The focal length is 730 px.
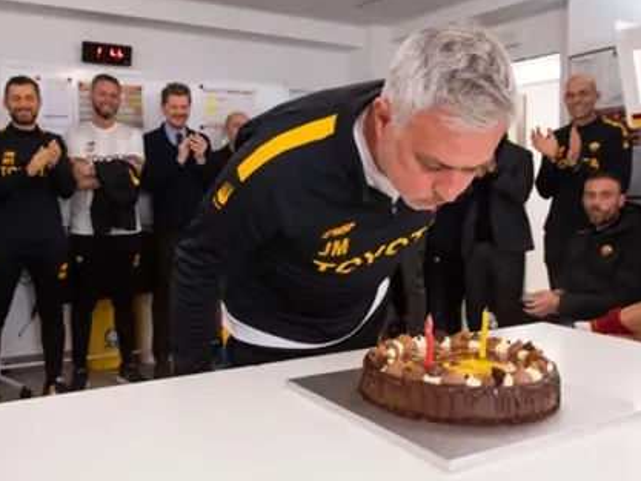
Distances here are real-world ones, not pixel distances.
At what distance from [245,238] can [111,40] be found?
387 centimetres

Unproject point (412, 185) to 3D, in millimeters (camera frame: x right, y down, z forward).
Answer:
(153, -92, 1213)

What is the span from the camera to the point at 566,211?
381cm

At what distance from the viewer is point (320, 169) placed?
51.7 inches

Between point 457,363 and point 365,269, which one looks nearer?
point 457,363

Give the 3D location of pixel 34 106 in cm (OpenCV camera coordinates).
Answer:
(-145, -68, 367)

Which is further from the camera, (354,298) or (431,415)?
(354,298)

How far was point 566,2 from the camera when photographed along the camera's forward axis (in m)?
4.47

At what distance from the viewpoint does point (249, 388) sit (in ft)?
3.86

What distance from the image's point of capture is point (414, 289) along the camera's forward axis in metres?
3.81

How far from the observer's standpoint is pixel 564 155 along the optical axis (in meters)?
3.82

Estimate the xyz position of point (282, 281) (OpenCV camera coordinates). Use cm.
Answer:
(-8, 8, 145)

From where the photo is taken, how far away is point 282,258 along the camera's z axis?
1.42 meters

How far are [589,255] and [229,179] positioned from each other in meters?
2.42

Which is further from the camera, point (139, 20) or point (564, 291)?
point (139, 20)

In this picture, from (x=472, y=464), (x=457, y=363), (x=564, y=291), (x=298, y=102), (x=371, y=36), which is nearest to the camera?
(x=472, y=464)

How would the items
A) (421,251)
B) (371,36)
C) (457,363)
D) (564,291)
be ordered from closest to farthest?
1. (457,363)
2. (564,291)
3. (421,251)
4. (371,36)

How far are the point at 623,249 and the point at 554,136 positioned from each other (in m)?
0.87

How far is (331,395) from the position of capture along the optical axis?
109 cm

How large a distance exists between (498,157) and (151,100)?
2.31 metres

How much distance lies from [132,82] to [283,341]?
143 inches

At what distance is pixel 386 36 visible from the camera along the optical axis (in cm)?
555

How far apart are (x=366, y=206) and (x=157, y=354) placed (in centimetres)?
330
